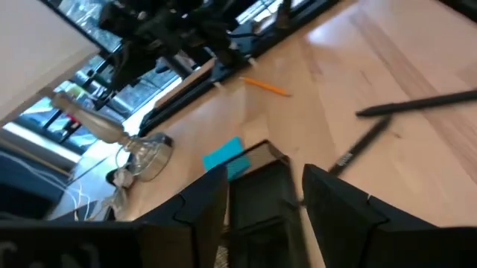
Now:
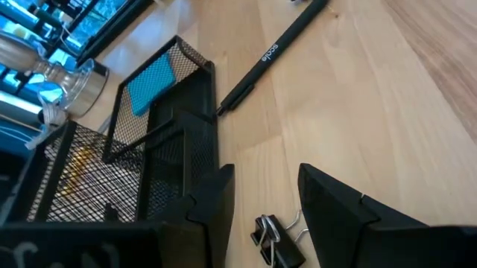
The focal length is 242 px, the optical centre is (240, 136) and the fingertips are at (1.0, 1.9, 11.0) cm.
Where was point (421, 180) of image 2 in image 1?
out of view
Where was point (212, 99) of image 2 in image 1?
[291, 188]
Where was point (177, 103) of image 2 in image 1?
[256, 187]
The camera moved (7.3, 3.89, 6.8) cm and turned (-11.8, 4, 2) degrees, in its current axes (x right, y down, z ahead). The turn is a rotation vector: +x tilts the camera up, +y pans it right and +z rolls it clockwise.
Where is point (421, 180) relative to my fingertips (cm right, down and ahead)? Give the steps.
Same point in image 1: out of view, so can't triangulate
Depth ≈ 11.8 cm
Right of the camera = (x - centre x) * depth / focal length = (421 - 240) * 11.8 / 242 = 8.8 cm
Down from the camera = (y - centre y) * depth / focal length = (180 - 136) * 11.8 / 242 = 2.1 cm
From the fingertips = (right, down, depth) - fingertips = (8.8, 2.1, 11.8) - (1.0, 1.9, 11.0) = (7.8, 0.2, 0.8) cm
Is that point where the fingertips would close? no
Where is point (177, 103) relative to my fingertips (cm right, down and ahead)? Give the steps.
Same point in image 1: (256, 187)
Lens distortion: small
Without the rotation = (256, 187) rotated by (11.8, -4, -2) degrees = (240, 136)
Disparity in x = 240 - 177 = 63 px
Pixels from centre = 240 - 240 = 0 px
Depth = (focal length * move right - pixels from centre * move ahead) / disparity = (242 * 7.3 - 0 * 6.8) / 63 = (1766.6 - 0) / 63 = 1766.6 / 63 = 28.0 cm
Right of the camera = (x - centre x) * depth / focal length = (177 - 240) * 28.0 / 242 = -7.3 cm
Down from the camera = (y - centre y) * depth / focal length = (103 - 136) * 28.0 / 242 = -3.8 cm
From the fingertips = (right, down, depth) - fingertips = (-7.3, -3.8, 28.0) - (1.0, 1.9, 11.0) = (-8.3, -5.7, 17.0) cm
Is that point where the fingertips would close? no
